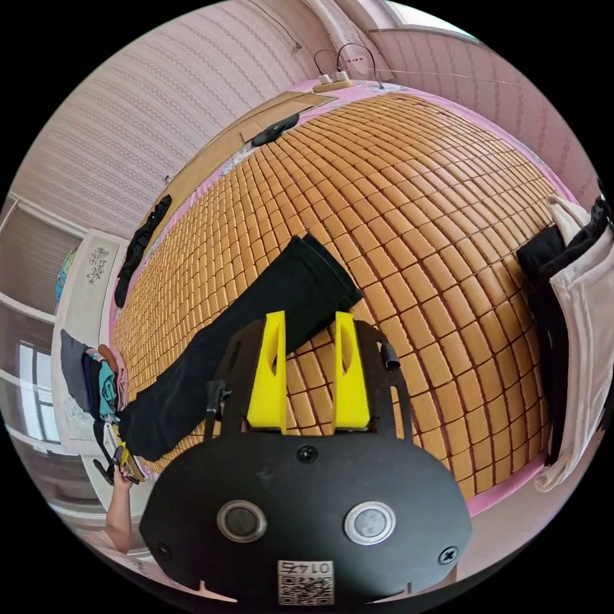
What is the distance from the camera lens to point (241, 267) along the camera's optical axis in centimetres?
29.0

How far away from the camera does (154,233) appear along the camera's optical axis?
726mm

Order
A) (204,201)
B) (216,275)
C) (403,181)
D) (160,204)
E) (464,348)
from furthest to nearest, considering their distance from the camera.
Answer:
(160,204)
(204,201)
(216,275)
(403,181)
(464,348)

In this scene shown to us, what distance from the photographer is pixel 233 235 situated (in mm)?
327

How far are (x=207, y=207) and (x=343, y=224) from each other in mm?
451

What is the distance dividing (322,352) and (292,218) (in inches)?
8.28

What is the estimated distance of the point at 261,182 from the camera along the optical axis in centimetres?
33.7

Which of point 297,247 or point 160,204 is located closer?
point 297,247

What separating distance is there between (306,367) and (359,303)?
9.4 cm

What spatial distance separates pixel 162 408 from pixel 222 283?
13.42 inches

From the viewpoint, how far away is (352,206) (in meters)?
0.223

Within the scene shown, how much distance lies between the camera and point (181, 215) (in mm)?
550

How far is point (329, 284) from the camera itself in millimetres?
203

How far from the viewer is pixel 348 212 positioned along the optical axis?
22.2 cm

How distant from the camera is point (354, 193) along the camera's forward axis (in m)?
0.226

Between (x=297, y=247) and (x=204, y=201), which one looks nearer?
(x=297, y=247)

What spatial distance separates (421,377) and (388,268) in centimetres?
12.0

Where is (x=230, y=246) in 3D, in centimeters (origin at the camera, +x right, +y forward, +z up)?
(-14.9, 32.5, 13.0)

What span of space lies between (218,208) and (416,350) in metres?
0.522

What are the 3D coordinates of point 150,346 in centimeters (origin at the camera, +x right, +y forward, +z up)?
(-47.9, 42.7, -10.7)

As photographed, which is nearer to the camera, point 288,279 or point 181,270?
point 288,279

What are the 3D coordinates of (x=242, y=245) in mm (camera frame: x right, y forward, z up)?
(-114, 304, 120)

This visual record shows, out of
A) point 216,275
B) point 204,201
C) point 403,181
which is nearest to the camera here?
point 403,181
